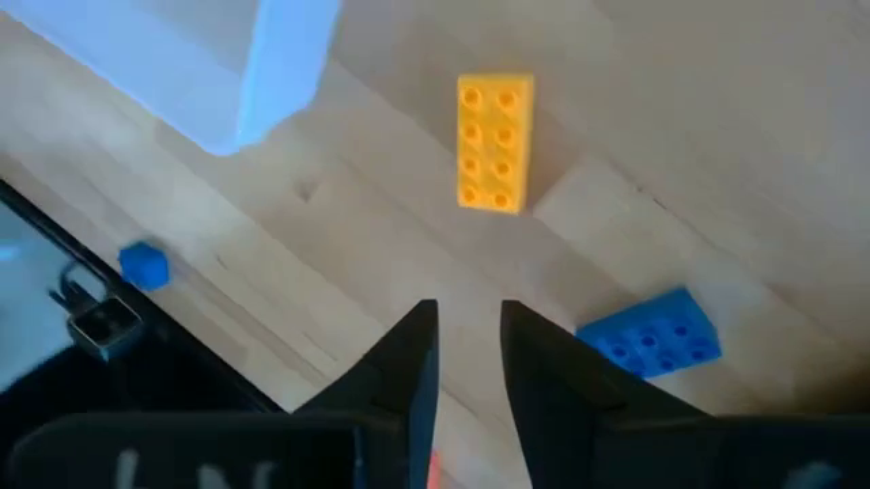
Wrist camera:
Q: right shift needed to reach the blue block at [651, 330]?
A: yep
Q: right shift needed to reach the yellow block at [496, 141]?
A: yep
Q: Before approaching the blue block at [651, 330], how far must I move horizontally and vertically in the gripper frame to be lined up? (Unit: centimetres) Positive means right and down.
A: (10.3, 6.9)
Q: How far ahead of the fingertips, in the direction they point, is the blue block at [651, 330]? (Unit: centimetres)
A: 10.6
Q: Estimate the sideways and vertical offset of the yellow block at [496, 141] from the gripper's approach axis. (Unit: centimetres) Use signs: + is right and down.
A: (1.8, -2.7)
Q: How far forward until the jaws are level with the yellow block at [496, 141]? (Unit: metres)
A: 0.118
